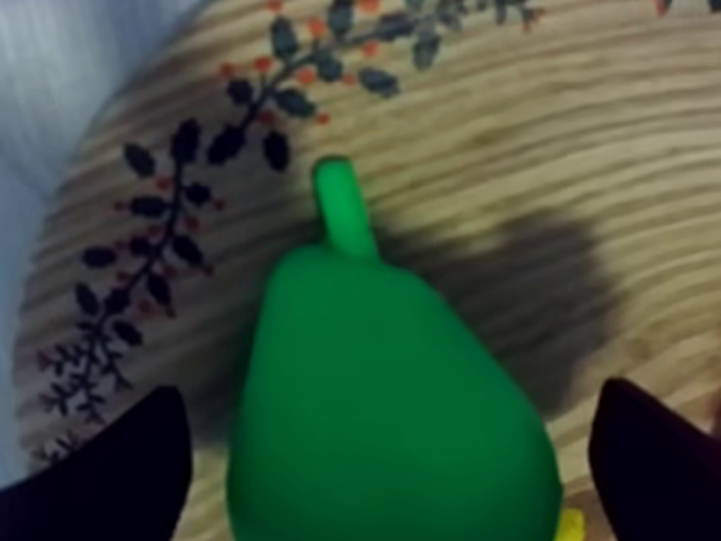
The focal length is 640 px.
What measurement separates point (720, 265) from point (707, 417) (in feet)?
0.18

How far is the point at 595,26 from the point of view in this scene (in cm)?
12.1

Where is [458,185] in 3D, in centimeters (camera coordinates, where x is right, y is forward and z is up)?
(2.1, 13.6, 1.8)

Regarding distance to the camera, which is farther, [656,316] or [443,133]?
[656,316]

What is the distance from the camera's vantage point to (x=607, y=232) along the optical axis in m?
0.14

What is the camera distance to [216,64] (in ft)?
0.38

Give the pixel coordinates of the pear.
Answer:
[383, 420]

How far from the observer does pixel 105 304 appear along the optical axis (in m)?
0.14

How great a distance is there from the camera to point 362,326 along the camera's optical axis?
4.16 inches

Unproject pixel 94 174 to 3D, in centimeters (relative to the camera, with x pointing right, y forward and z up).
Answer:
(-5.5, 12.1, 2.0)

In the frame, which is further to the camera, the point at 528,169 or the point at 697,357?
the point at 697,357

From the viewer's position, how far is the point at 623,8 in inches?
4.71

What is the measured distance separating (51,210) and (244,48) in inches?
2.10

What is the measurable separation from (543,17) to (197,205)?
82 millimetres

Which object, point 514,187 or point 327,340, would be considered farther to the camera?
point 514,187

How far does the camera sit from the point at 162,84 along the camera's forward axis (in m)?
0.12

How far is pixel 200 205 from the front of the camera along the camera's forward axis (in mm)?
128

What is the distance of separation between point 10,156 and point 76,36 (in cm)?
3.2
